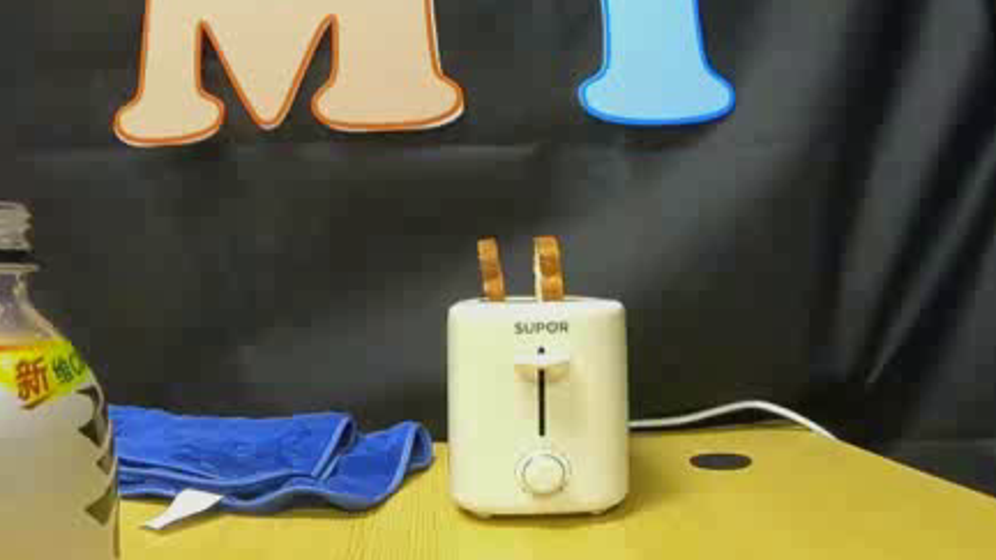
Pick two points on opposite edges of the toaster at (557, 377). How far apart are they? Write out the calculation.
Actual size: about 13.4 cm
Opposite edges: (446, 377), (628, 377)
Apparent size = 628 - 446 = 182 px
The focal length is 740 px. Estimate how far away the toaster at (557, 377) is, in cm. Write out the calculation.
Distance = focal length * actual size / apparent size = 740 * 13.4 / 182 = 54.5 cm
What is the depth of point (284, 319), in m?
0.80
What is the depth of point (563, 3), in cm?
78.1
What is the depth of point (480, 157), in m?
0.78
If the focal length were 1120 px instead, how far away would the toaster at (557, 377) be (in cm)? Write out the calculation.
Distance = focal length * actual size / apparent size = 1120 * 13.4 / 182 = 82.5 cm
